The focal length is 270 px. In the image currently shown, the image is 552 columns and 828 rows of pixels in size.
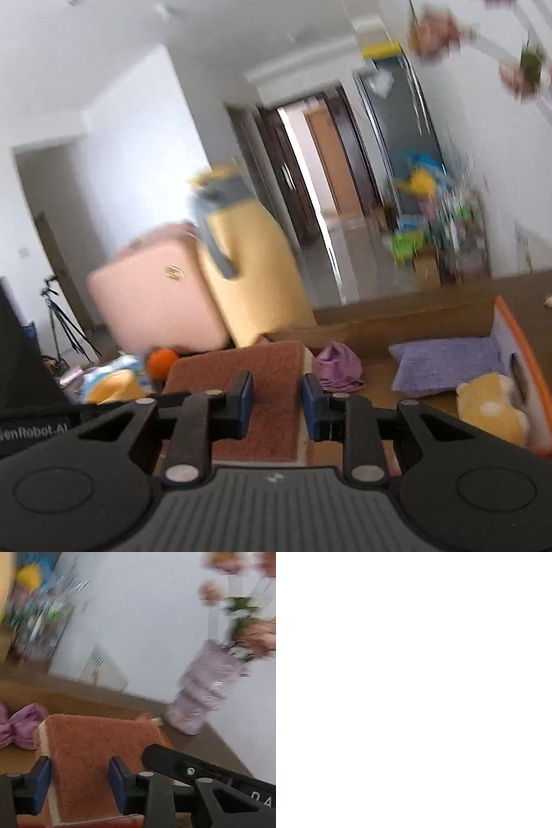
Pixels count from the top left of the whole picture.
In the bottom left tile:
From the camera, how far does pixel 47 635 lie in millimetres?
1961

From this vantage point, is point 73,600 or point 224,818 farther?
point 73,600

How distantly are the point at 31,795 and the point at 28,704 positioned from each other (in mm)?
307

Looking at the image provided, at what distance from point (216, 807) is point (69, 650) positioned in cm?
187.9

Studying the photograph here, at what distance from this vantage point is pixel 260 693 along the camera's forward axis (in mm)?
777

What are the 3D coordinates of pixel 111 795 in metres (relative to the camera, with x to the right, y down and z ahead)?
(-0.013, 0.058, 0.143)

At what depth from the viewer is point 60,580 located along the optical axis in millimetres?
2343

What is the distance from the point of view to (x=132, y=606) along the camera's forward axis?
139.3 cm

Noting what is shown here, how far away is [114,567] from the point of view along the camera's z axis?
1.63 m

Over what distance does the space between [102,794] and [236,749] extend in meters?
0.75

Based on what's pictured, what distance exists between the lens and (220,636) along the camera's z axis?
934 millimetres

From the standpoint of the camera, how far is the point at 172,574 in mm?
1192

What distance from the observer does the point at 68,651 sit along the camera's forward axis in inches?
73.70

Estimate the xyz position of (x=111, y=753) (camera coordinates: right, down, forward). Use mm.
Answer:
(-15, 38, 159)

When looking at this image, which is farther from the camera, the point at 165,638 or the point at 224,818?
the point at 165,638

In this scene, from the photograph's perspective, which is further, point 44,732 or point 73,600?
point 73,600

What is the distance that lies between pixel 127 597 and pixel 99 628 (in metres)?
0.27
